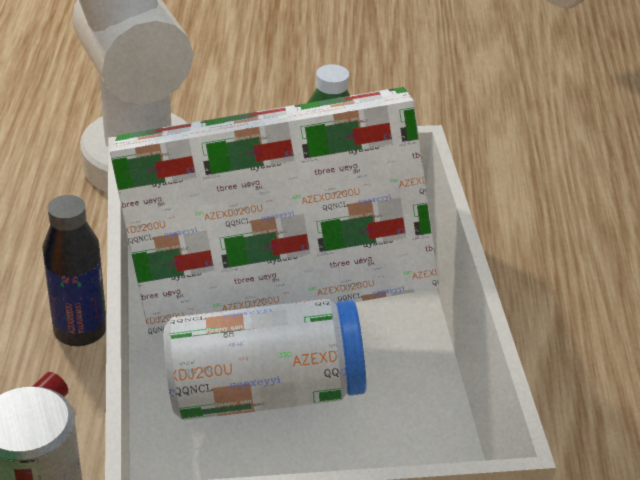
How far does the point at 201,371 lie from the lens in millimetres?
933

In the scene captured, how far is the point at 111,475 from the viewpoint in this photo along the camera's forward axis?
2.721 ft

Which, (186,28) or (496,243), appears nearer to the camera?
(496,243)

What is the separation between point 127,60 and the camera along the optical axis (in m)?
1.144

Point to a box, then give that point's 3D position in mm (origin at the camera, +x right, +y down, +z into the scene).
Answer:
(277, 207), at (-34, -26, 1005)

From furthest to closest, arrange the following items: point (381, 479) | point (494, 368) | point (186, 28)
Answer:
1. point (186, 28)
2. point (494, 368)
3. point (381, 479)

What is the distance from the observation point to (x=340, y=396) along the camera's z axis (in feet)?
3.139

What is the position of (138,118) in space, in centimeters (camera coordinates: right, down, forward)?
(-17.3, -11.6, 120.7)

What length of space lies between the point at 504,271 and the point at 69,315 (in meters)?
0.404

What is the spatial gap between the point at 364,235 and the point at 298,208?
58 millimetres

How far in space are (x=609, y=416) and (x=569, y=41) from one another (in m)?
0.599

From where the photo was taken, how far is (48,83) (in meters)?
1.392

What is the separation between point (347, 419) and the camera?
103.1 centimetres

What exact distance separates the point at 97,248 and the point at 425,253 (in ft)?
0.883

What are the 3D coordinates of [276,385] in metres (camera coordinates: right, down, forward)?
(-0.032, 0.108, 0.940)

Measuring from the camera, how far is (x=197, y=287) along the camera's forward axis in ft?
3.348

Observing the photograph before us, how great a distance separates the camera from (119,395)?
2.898ft

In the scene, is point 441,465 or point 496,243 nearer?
point 441,465
